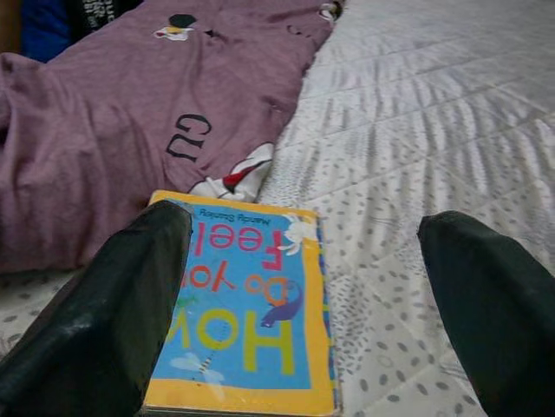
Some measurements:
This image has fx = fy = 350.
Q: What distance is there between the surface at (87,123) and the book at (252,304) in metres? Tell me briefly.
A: 0.209 m
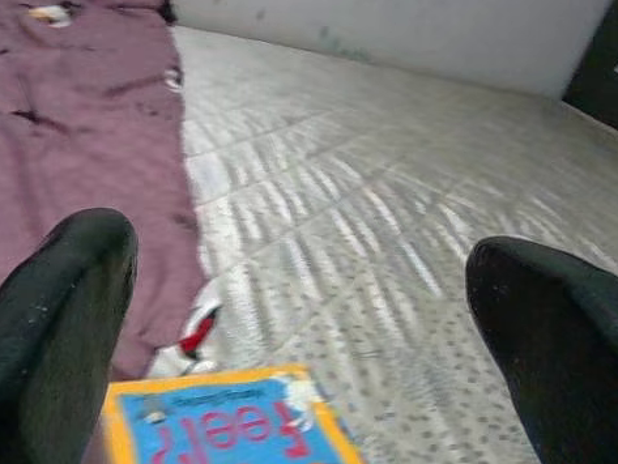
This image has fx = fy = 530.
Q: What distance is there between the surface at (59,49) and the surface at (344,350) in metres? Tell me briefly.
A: 0.686 m
